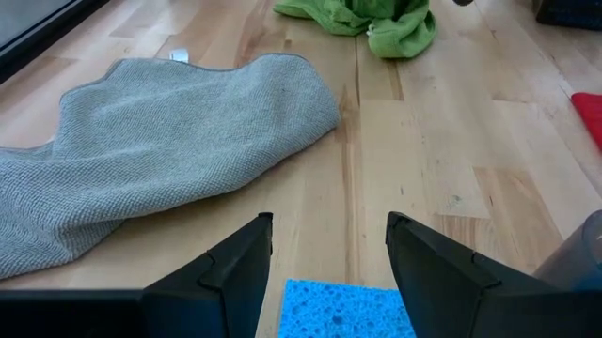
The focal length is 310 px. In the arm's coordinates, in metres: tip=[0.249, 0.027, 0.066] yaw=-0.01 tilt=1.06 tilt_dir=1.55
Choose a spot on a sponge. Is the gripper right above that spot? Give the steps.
Sponge: at (343, 308)
Spot straight below the gripper: (322, 292)
Gap right in the image ≈ 0.011 m
Gap up in the image ≈ -0.008 m
Image right, in the arm's axes = (cos(yaw), sin(yaw)) = (cos(-0.01), sin(-0.01)) = (1.000, -0.010)
Image up, in the arm's axes = (-sin(yaw), cos(yaw)) = (0.010, 1.000)
Move = gap right · image right + gap up · image up = 0.011 · (1.000, -0.010) + (-0.008) · (0.010, 1.000) = (0.011, -0.008) m
Target = tip + move = (0.249, 0.027) + (0.011, -0.008) = (0.260, 0.019) m
Length of the move = √(0.011² + (-0.008)²) = 0.014 m
Lined up (within 0.02 m)? 0.014 < 0.02, so yes
